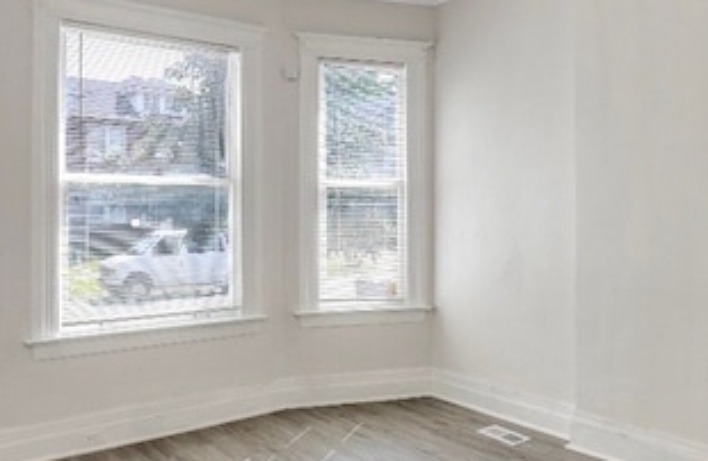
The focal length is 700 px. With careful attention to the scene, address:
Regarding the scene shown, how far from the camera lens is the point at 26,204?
3953 mm

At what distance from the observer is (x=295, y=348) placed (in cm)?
481

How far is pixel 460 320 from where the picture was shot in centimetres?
476

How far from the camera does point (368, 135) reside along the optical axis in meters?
4.93

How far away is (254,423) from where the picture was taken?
4.48m

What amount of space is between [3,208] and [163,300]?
983mm

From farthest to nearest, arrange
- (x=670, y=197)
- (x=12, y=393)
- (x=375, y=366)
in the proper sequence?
(x=375, y=366)
(x=12, y=393)
(x=670, y=197)

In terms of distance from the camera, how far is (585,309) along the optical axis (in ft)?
12.3

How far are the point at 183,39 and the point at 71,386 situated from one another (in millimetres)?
2093

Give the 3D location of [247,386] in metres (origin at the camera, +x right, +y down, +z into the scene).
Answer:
(-0.66, 1.01, 4.65)

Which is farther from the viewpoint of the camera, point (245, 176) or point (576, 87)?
point (245, 176)

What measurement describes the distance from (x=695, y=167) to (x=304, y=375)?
9.41ft

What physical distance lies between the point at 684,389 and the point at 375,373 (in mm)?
2231

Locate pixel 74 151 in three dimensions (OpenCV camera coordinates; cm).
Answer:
(-151, -43, 411)

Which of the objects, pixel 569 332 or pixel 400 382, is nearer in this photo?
pixel 569 332

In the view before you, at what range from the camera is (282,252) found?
188 inches

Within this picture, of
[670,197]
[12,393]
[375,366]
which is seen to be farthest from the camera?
[375,366]

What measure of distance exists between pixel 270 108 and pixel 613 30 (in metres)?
2.22

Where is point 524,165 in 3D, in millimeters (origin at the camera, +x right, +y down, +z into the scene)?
(1068, -406, 4242)

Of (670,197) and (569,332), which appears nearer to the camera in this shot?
(670,197)

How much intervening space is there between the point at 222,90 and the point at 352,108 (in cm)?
88

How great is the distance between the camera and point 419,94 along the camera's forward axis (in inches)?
194

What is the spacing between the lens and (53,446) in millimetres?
3997
